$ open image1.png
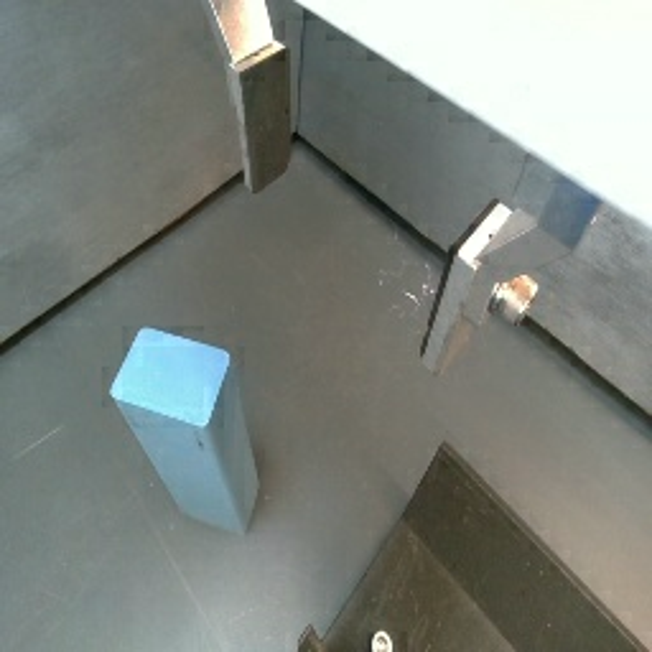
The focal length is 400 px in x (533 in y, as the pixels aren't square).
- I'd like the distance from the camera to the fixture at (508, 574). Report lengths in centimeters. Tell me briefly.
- Somewhere near 19.2cm.
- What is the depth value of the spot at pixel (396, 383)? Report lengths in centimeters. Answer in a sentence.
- I'd estimate 26.8cm.
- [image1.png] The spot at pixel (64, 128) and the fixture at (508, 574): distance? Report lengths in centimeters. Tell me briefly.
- About 35.2cm, straight-line.
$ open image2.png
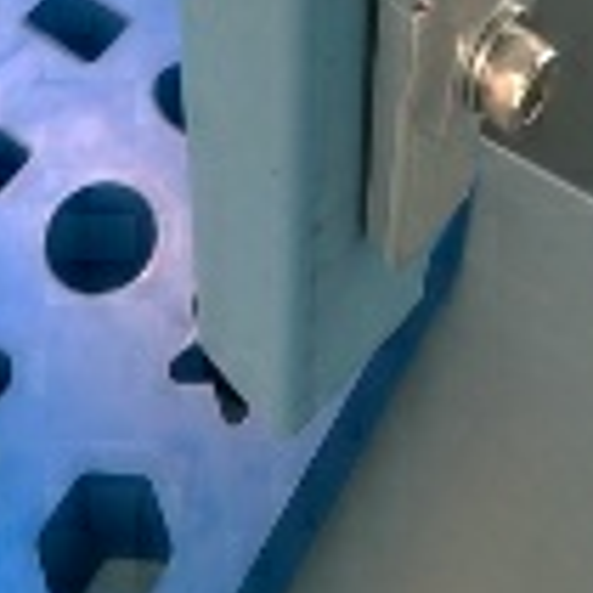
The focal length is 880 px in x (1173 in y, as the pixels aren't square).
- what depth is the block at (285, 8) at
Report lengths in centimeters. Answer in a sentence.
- I'd say 10.3cm.
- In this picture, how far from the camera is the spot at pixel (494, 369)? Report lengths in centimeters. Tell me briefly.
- Estimated at 36.9cm.
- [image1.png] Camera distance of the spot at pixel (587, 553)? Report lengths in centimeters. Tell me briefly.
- 21.8cm or so.
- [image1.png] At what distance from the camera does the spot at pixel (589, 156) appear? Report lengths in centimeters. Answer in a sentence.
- I'd say 6.3cm.
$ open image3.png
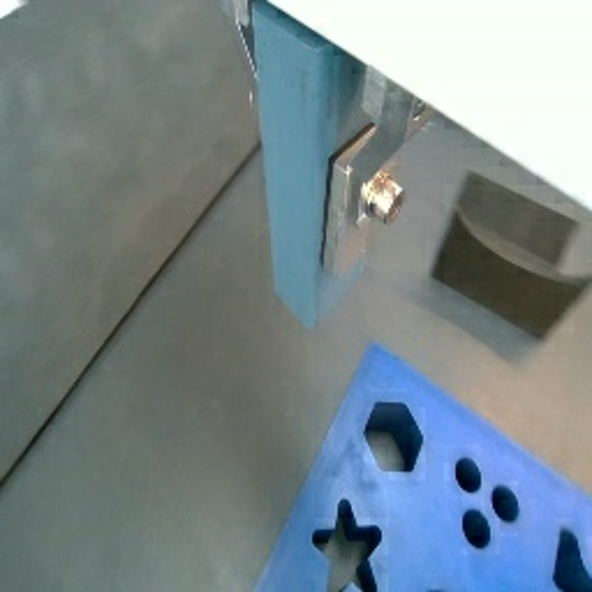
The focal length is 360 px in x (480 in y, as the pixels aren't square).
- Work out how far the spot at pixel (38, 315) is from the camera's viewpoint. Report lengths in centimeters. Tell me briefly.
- Approximately 31.2cm.
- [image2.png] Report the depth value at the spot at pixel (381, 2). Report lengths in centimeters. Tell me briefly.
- Depth: 10.9cm.
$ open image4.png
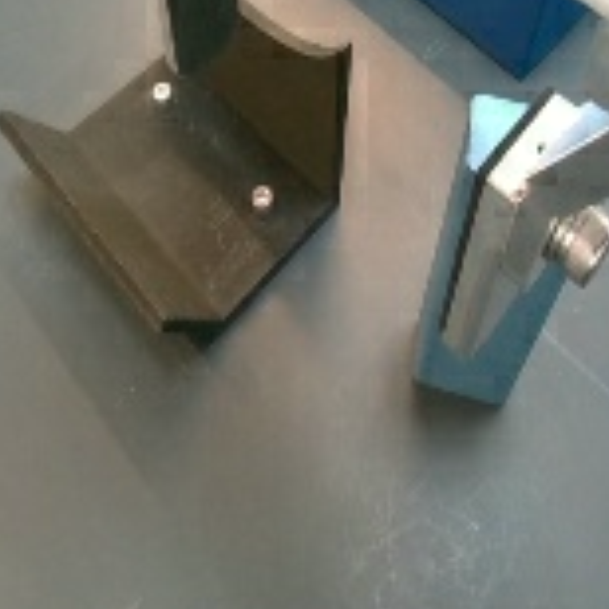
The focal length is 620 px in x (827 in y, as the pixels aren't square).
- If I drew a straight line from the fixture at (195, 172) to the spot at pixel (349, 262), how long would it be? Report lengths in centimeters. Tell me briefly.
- Somewhere around 8.3cm.
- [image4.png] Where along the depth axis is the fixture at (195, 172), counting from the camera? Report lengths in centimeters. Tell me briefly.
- Roughly 30.1cm.
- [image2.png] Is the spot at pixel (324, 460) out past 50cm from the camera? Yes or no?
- no
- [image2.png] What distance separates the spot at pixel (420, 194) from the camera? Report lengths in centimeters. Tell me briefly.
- Around 12.6cm.
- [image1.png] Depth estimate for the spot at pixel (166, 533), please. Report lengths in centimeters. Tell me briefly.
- Approximately 22.2cm.
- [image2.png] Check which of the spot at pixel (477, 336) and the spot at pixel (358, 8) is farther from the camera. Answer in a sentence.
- The spot at pixel (477, 336) is more distant.
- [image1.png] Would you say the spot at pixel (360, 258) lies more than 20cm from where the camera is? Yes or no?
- yes
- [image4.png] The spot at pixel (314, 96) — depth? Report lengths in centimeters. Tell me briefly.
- About 26.4cm.
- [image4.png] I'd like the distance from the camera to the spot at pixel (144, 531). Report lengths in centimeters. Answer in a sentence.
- It's roughly 23.6cm from the lens.
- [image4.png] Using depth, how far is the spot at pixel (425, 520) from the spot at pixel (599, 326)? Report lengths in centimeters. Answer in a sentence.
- It comes to 10.8cm.
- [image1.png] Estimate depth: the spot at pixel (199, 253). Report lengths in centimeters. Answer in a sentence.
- Its depth is about 32.5cm.
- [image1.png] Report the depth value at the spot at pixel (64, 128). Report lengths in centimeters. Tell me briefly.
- About 28.6cm.
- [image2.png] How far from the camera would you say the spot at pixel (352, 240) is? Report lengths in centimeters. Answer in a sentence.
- The camera is 13.6cm from the spot at pixel (352, 240).
